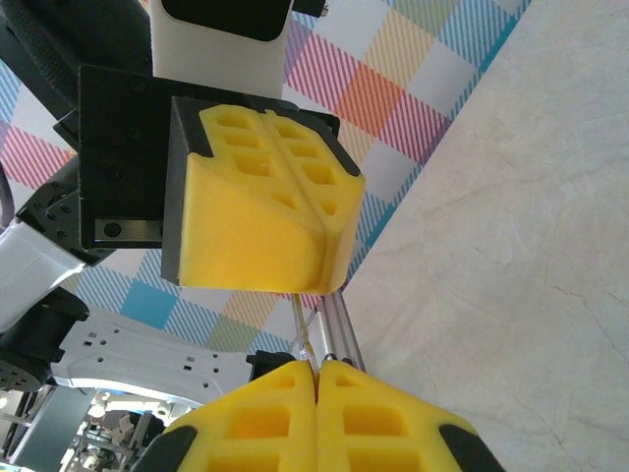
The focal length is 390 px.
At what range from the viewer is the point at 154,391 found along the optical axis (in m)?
0.392

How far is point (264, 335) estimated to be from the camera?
78.5 cm

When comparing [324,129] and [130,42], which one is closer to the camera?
[324,129]

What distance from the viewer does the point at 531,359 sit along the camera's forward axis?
0.298m

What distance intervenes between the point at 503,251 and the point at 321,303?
42.7cm

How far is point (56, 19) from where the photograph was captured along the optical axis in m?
0.167

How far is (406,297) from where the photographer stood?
1.628 feet

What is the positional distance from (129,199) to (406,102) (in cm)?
58.4

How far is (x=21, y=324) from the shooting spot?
14.71 inches

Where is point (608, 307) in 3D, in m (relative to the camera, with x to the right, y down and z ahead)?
(0.206, 0.048, 0.263)

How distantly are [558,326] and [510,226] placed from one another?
0.400 ft

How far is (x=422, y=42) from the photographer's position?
60.4cm

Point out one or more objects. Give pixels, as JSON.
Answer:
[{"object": "thin silvery key", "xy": [303, 330]}]

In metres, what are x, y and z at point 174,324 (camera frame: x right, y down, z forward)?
(-0.267, 0.171, 0.759)

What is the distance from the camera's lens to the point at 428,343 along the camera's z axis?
0.417 meters

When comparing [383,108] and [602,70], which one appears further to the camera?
[383,108]

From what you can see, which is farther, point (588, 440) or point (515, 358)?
point (515, 358)

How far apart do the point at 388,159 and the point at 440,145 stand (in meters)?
0.101
